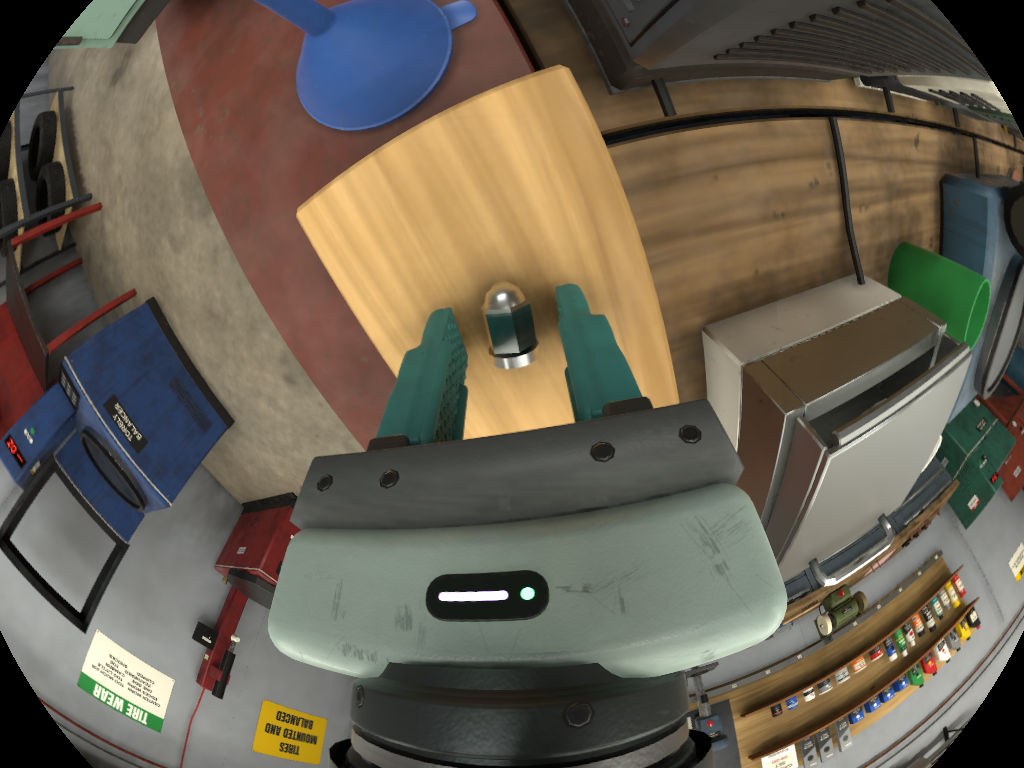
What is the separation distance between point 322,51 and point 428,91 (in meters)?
0.08

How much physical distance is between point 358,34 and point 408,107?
6.6 centimetres

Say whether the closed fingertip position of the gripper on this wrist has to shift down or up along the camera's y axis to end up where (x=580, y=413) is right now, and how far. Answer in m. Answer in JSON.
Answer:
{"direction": "down", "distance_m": 0.035}

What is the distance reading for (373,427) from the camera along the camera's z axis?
31.2 cm

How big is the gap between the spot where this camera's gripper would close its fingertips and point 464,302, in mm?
23

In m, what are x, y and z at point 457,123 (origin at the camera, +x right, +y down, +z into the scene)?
(-0.022, -0.105, 0.109)

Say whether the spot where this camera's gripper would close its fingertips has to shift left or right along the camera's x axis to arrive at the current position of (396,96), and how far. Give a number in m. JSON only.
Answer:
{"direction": "left", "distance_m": 0.069}

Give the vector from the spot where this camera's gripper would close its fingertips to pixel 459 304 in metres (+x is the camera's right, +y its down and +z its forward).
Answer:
(-0.023, -0.009, 0.002)

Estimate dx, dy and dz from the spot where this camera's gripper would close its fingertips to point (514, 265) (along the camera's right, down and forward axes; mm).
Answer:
(2, -24, -8)

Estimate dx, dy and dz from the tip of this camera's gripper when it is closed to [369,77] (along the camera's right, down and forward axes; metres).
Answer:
(-0.080, -0.147, -0.024)

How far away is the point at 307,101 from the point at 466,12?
120 mm

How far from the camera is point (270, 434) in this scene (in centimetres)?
159.2

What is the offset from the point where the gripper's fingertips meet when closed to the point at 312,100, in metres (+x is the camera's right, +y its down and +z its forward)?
(-0.127, -0.155, -0.011)

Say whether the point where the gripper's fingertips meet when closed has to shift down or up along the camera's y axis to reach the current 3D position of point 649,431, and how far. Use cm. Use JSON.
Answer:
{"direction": "down", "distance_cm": 3.6}

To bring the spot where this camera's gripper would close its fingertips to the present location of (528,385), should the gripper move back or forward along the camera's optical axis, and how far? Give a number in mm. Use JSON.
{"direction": "forward", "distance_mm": 26}

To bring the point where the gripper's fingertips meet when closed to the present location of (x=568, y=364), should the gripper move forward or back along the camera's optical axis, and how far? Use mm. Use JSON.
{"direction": "back", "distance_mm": 50}

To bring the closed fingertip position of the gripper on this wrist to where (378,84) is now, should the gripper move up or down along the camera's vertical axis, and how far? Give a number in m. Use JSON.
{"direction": "up", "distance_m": 0.147}

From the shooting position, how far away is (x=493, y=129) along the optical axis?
11.1cm

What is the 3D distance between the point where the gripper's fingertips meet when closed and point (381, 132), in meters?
0.17

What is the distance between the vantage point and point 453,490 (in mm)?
62
